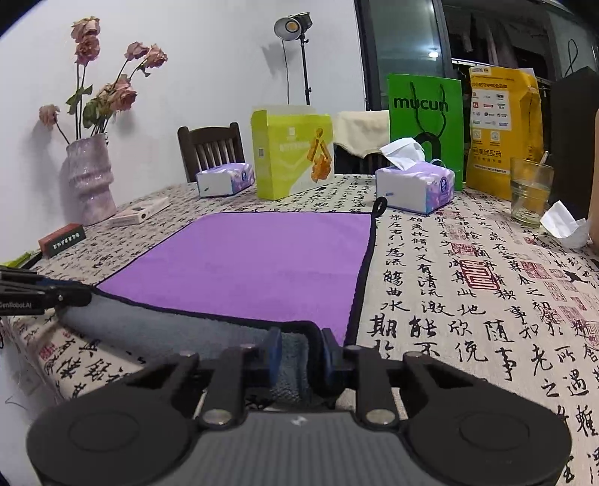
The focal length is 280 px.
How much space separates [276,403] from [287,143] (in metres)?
0.493

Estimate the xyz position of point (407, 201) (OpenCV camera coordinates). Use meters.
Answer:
(0.168, -0.108, 0.410)

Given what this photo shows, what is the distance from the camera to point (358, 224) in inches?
14.18

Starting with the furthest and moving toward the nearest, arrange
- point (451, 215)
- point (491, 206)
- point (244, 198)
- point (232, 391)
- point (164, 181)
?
1. point (164, 181)
2. point (244, 198)
3. point (491, 206)
4. point (451, 215)
5. point (232, 391)

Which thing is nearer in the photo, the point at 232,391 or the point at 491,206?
the point at 232,391

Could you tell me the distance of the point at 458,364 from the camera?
0.144 meters

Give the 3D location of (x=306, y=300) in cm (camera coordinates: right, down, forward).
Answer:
(0.4, 2.5, 21.9)

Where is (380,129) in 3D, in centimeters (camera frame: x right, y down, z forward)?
(41.5, -72.9, 127.6)

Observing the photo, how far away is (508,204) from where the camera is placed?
45.3 cm

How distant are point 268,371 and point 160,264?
270 millimetres

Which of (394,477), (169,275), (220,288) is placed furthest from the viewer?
(169,275)

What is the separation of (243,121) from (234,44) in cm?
50.0

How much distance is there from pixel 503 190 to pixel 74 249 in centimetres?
92.3

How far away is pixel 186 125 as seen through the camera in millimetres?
1004

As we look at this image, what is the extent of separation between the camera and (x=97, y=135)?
520mm

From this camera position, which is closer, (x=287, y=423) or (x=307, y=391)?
(x=287, y=423)

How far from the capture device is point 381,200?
397mm

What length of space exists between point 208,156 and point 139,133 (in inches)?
14.84

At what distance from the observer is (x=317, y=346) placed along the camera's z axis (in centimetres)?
12.4

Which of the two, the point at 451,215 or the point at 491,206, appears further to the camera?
the point at 491,206

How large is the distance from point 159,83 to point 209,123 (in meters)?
0.353

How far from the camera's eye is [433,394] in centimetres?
6.1

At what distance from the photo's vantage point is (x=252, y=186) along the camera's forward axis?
2.307 ft
